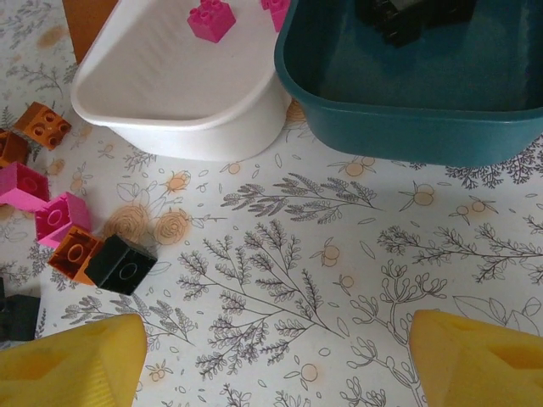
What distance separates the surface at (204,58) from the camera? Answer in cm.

31.2 centimeters

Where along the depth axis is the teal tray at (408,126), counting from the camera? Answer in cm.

16.5 centimeters

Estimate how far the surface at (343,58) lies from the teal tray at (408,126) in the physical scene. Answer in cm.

12.4 centimeters

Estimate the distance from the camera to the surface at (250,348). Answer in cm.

19.6 centimeters

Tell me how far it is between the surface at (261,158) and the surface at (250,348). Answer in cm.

13.2 centimeters

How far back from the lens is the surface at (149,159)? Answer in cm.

28.2 centimeters

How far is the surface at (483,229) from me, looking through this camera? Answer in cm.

18.8 centimeters

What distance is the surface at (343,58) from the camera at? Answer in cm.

26.2 centimeters

